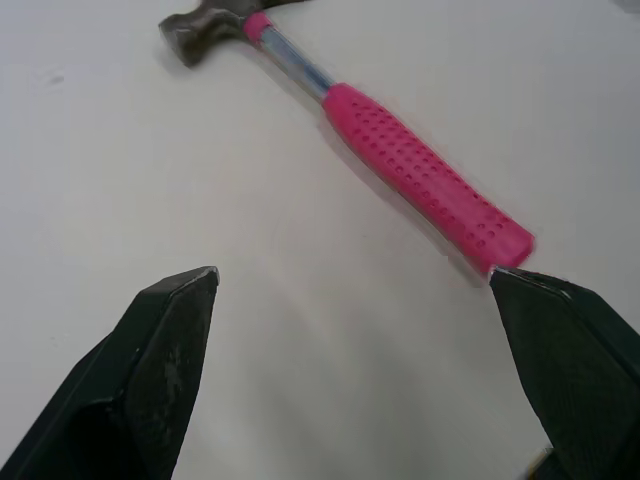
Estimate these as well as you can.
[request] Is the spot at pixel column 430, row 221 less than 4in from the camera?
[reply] Nope.
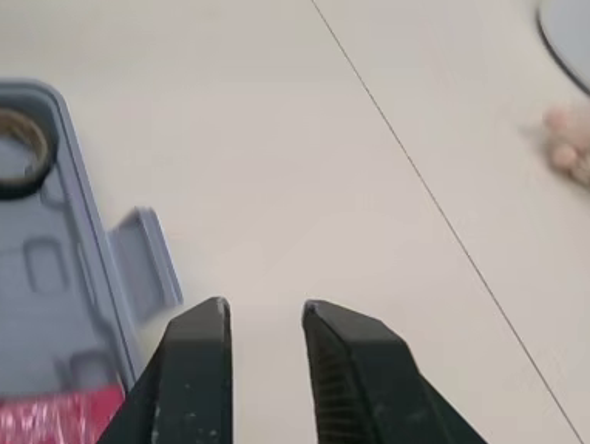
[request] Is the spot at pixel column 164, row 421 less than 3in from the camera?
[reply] Yep.
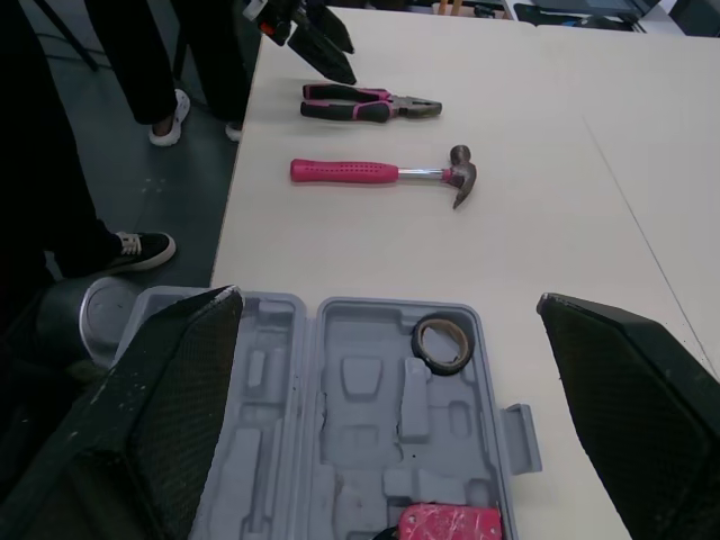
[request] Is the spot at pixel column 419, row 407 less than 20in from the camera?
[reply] Yep.
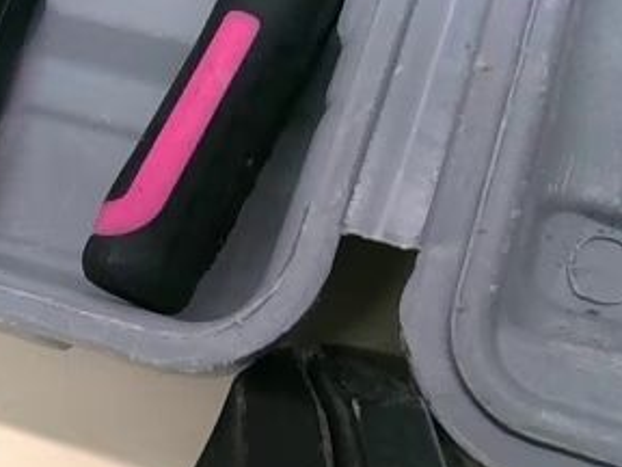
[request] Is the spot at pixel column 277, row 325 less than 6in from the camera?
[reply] Yep.
